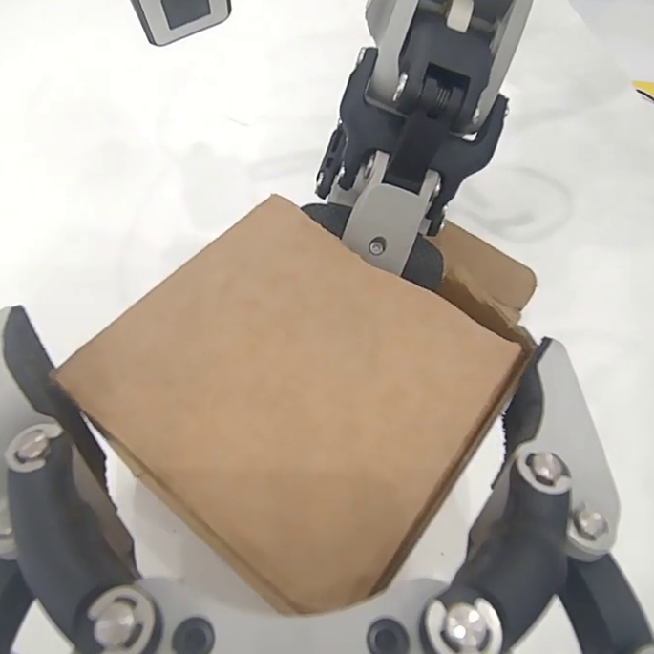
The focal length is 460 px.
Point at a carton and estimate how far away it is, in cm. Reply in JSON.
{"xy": [286, 379], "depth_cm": 10.2}
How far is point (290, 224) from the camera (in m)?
0.131
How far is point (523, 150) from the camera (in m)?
0.286
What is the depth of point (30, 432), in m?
0.080
